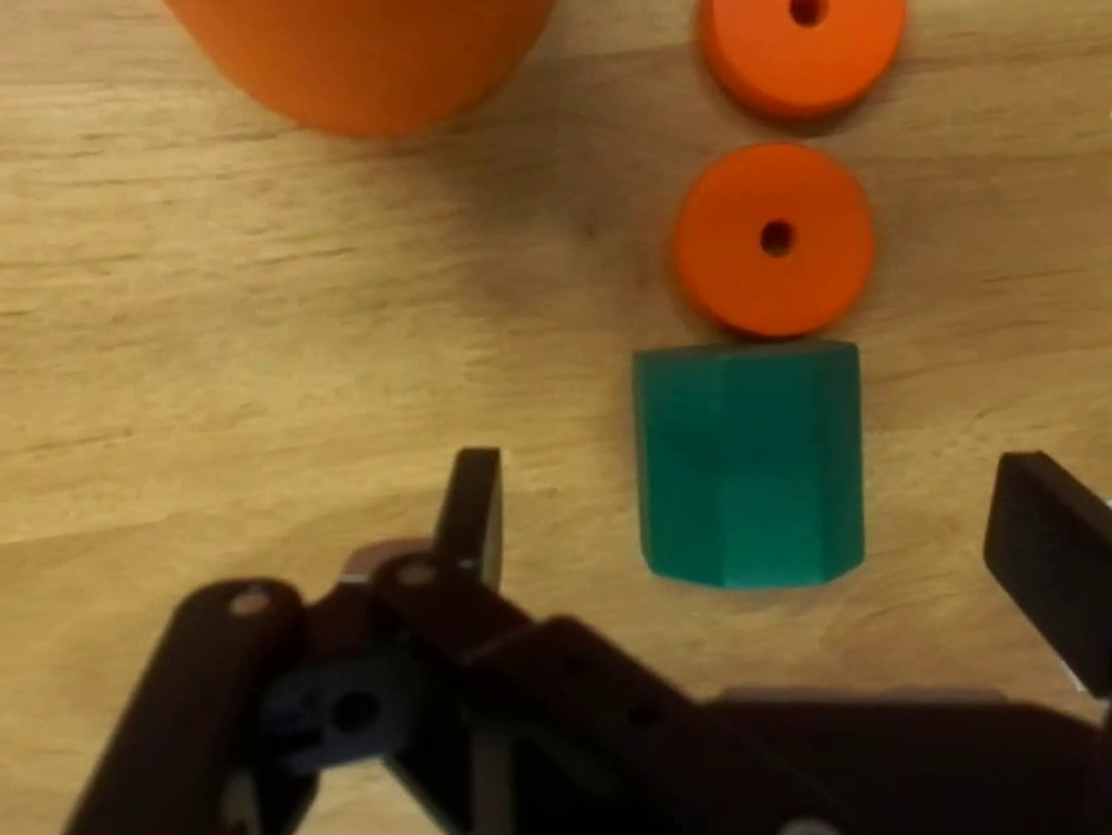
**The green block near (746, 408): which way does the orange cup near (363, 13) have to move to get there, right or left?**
right

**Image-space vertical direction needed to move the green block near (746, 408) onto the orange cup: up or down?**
up

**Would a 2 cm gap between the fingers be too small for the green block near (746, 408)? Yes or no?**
yes

